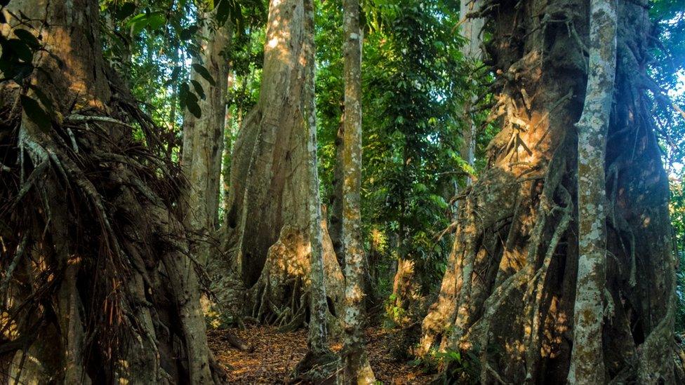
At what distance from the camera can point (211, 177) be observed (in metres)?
11.7

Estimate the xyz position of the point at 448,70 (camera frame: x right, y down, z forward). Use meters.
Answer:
(2.45, -2.81, 10.46)

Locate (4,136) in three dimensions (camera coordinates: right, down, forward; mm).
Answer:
(-1767, -294, 2377)

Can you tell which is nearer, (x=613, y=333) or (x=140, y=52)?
(x=613, y=333)

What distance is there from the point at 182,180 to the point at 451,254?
3935 millimetres

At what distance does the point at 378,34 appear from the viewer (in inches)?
476

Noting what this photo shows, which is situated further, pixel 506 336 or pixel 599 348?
pixel 506 336

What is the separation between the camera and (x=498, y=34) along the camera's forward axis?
20.4 ft

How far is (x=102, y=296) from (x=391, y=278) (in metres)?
14.2

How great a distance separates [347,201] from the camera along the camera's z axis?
16.5 feet

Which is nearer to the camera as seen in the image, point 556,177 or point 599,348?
point 599,348

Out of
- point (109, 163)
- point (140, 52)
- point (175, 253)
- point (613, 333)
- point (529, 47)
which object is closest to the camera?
point (109, 163)

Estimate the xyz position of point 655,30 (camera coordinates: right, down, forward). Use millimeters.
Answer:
(3671, -1899, 5324)

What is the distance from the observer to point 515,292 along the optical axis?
5.02 meters

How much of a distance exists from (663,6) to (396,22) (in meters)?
5.04

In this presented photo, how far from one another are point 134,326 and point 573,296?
4.10 m

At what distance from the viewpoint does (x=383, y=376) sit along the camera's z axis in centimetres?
616

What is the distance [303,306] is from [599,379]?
21.1ft

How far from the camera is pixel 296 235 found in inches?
380

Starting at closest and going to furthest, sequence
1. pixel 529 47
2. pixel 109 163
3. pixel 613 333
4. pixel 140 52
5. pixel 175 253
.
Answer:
pixel 109 163 → pixel 175 253 → pixel 613 333 → pixel 529 47 → pixel 140 52

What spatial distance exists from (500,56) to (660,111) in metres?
2.00

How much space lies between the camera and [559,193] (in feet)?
16.3

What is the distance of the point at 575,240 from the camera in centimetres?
468
